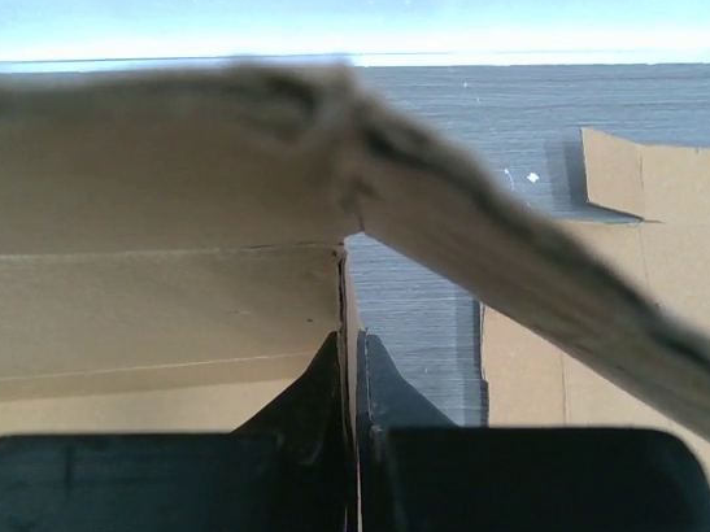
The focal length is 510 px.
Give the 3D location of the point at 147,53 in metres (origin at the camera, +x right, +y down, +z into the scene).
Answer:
(-0.178, -0.182, 0.441)

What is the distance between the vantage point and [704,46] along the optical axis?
413 mm

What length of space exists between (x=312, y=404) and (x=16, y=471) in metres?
0.061

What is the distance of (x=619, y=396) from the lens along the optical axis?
311 millimetres

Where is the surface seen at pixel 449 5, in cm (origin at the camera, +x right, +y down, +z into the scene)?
(7.4, -20.1, 39.8)

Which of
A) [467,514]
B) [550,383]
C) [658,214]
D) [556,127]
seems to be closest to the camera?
[467,514]

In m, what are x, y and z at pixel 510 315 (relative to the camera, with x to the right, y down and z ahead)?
(0.099, 0.032, 0.322)

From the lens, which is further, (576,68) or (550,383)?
(576,68)

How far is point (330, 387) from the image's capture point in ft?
0.327

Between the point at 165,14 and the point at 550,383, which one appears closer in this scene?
the point at 550,383

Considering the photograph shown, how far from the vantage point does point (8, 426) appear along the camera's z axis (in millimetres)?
297

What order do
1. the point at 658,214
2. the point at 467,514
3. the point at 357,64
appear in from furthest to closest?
the point at 357,64 → the point at 658,214 → the point at 467,514

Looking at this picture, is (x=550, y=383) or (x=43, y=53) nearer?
(x=550, y=383)

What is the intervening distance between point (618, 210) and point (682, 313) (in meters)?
0.079

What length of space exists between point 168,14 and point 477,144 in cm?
26.5

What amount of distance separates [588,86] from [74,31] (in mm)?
421

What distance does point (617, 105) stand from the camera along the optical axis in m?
0.396

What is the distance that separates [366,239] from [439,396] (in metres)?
0.119

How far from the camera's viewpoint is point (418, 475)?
0.032 m

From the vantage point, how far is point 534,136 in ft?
1.274

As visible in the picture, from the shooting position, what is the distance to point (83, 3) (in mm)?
401

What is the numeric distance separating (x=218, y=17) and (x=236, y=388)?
295mm

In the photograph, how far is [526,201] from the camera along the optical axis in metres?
0.366
